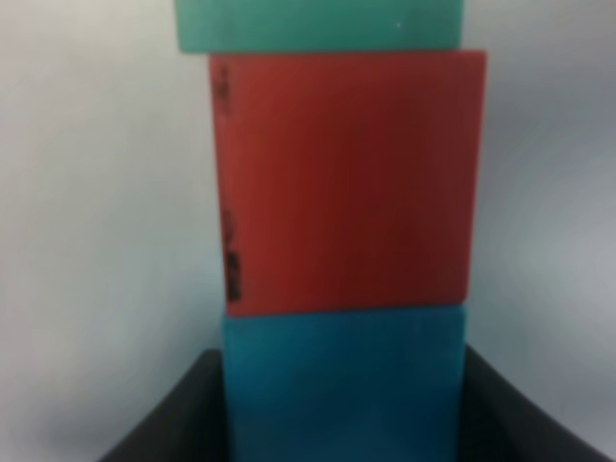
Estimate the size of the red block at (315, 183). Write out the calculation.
Physical size ≈ 4.1 cm
Opposite edges: (218, 185), (474, 181)
Size in pixels = √((474 − 218)² + (185 − 181)²) = 256 px
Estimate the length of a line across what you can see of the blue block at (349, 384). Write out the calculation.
Physical size ≈ 4.1 cm
Opposite edges: (225, 384), (461, 384)
Size in pixels = 461 − 225 = 236 px
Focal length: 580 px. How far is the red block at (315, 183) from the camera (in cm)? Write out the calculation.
Distance from the camera = focal length × physical size / size in pixels = 580 × 4.1 / 256 = 9.3 cm
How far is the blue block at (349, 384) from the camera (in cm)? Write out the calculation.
Distance from the camera = focal length × physical size / size in pixels = 580 × 4.1 / 236 = 10.1 cm
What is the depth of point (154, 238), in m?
0.119
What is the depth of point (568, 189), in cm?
12.6
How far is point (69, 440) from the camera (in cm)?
12.9
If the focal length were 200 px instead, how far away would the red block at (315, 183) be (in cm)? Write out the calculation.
Distance from the camera = focal length × physical size / size in pixels = 200 × 4.1 / 256 = 3.2 cm
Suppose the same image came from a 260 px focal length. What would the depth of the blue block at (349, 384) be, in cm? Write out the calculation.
Distance from the camera = focal length × physical size / size in pixels = 260 × 4.1 / 236 = 4.5 cm
